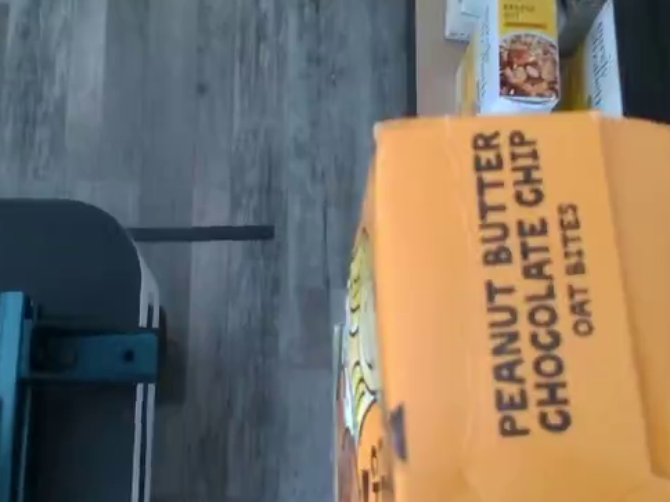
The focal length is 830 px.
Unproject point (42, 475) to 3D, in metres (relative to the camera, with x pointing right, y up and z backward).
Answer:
(-0.225, -0.172, -0.632)

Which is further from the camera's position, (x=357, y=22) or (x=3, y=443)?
(x=357, y=22)

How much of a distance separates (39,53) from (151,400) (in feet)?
1.91

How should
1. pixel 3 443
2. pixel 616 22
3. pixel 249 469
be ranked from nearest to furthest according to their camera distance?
pixel 616 22 → pixel 3 443 → pixel 249 469

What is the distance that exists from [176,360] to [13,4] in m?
0.53

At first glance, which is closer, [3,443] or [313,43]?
[3,443]

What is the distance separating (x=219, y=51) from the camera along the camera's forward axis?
43.23 inches

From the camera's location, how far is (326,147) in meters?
1.06

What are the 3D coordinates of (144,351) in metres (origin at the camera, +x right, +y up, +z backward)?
(-0.146, -0.077, -0.634)

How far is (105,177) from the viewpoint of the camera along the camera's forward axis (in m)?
1.04

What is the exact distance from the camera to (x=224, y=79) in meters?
1.09

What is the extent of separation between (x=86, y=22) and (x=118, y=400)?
639mm

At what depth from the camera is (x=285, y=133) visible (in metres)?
1.06

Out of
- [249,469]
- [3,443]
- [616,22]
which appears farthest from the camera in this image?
[249,469]

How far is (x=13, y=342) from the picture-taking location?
23.24 inches

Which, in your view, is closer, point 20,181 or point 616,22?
point 616,22

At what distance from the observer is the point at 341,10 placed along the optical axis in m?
1.12

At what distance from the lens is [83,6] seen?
3.661 feet

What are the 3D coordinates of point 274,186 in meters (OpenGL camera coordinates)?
(-0.075, 0.081, -1.044)

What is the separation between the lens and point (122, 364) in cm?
63.2

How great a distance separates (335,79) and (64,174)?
36.5 cm

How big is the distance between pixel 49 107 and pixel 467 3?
53.4cm

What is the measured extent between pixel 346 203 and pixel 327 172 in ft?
0.16
